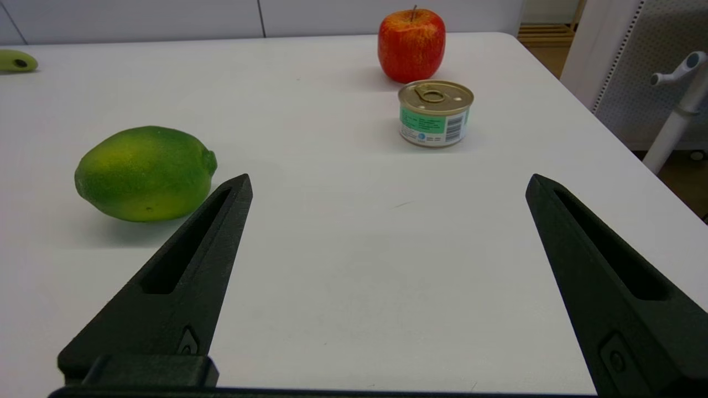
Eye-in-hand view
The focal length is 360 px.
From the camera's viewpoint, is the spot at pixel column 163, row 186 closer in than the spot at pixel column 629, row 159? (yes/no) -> yes
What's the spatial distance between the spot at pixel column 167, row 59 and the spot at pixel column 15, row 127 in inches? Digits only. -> 8.9
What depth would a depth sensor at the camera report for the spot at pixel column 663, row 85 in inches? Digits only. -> 40.3
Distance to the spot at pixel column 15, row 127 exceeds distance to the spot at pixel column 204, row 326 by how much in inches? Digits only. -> 12.5
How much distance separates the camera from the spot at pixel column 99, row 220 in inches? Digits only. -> 11.8
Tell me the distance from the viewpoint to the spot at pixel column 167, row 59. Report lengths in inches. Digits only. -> 22.0
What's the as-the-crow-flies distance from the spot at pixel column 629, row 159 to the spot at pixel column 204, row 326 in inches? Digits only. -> 15.9
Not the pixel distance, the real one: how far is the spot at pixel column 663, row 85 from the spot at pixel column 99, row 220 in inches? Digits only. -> 53.8
